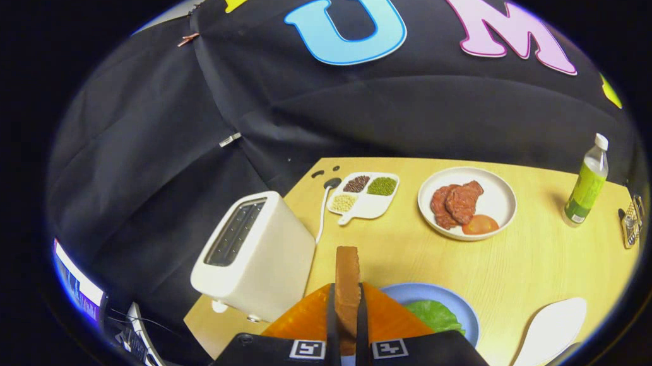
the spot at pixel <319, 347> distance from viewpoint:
5.5 cm
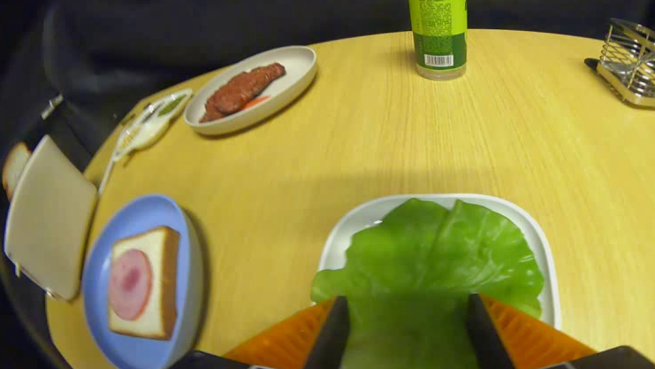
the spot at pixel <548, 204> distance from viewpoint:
14.9 cm
